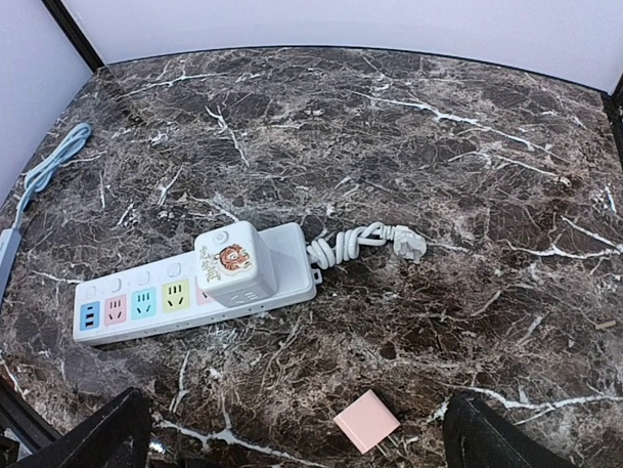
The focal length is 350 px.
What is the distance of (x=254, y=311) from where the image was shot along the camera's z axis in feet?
1.137

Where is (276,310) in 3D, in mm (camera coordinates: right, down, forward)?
(-35, 79, 354)

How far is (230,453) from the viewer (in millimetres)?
290

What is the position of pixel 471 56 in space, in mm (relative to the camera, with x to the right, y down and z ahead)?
(272, -298, 502)

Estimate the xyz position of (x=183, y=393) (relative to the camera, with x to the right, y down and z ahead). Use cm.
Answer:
(-13.3, 16.8, 32.5)

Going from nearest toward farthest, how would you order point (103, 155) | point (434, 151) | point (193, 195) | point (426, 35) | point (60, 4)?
point (434, 151) → point (193, 195) → point (426, 35) → point (103, 155) → point (60, 4)

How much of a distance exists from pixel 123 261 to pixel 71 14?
0.714 meters

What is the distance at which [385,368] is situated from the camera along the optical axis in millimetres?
308

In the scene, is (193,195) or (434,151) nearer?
(434,151)

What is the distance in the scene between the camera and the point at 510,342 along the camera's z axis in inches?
11.56

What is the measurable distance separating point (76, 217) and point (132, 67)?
414mm

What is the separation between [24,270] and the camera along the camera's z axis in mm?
452

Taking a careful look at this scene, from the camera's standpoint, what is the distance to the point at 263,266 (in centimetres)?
29.6

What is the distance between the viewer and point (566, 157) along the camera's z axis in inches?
14.76

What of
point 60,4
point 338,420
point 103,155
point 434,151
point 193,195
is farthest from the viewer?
point 60,4

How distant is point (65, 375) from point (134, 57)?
0.735 m

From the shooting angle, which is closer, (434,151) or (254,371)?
(254,371)

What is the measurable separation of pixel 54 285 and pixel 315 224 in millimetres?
399

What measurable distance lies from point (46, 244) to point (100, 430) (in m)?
0.561

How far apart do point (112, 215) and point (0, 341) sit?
301mm

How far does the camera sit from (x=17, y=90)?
569 mm

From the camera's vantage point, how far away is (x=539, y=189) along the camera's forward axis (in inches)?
14.25

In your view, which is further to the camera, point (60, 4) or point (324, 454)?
point (60, 4)
